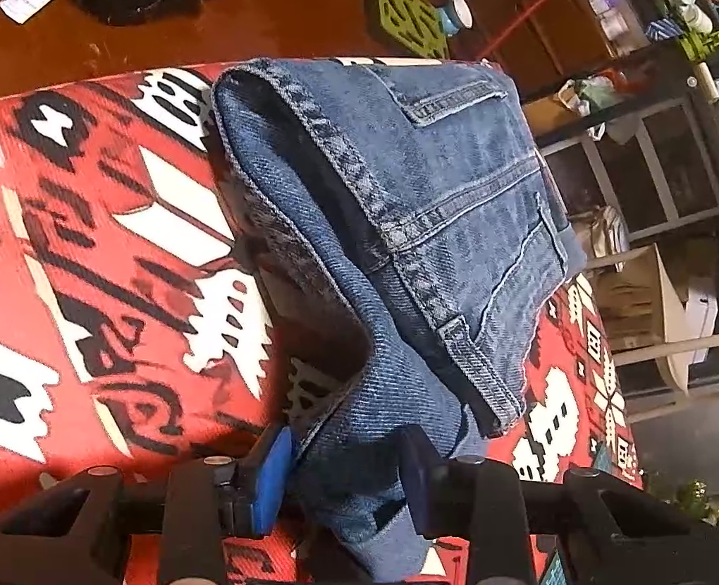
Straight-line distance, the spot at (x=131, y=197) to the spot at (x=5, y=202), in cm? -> The 3D distance between the spot at (x=131, y=197) and the spot at (x=5, y=202) comes to 4.3 centimeters.
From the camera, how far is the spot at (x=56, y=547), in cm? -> In this image, the depth of the spot at (x=56, y=547) is roughly 6.0 centimeters.
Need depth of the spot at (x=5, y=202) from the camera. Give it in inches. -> The distance between the lens and the spot at (x=5, y=202) is 5.0 inches.
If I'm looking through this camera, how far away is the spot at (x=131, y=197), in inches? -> The z-distance from the camera to the spot at (x=131, y=197) is 6.3 inches.
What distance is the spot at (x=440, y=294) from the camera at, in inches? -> The camera is separated from the spot at (x=440, y=294) by 8.1 inches.
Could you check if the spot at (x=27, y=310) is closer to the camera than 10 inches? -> yes
